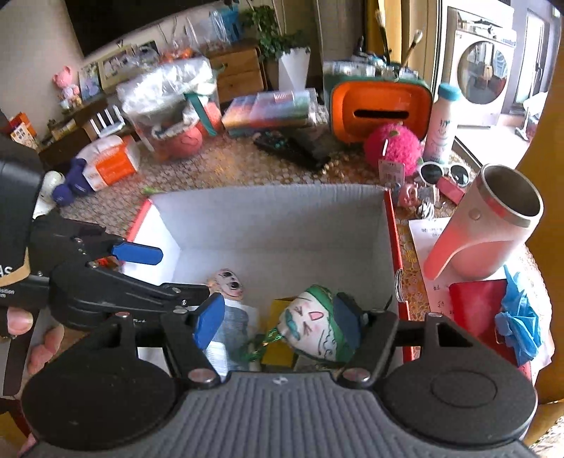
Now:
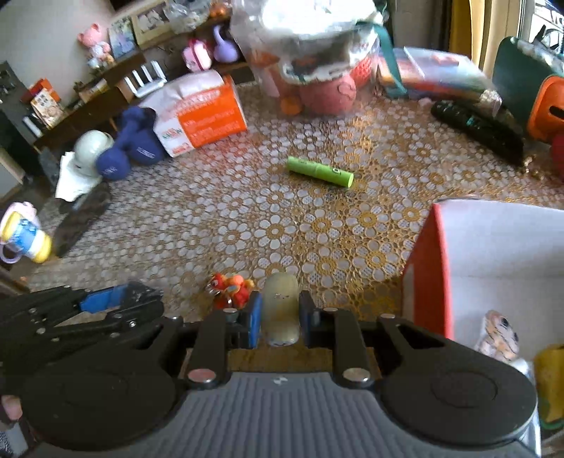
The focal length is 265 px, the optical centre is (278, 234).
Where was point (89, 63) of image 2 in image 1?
[61, 104]
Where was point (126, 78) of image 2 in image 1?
[91, 119]
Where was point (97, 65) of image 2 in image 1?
[67, 106]
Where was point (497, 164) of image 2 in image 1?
[294, 172]
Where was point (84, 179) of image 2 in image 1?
[45, 204]
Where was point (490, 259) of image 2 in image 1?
[218, 233]
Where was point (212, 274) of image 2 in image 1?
hidden
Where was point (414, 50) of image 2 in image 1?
[264, 94]
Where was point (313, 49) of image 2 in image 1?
[164, 116]
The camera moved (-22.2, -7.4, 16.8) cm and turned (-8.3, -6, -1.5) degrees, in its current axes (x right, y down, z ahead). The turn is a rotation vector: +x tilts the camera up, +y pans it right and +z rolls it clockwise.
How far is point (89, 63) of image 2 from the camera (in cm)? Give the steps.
Match in image 1: (61, 104)
Lens distortion: too large to triangulate
Depth by eye ~ 119.7 cm
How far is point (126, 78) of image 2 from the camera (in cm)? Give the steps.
Match in image 1: (91, 119)
Lens distortion: too large to triangulate
Depth by eye ~ 132.2 cm
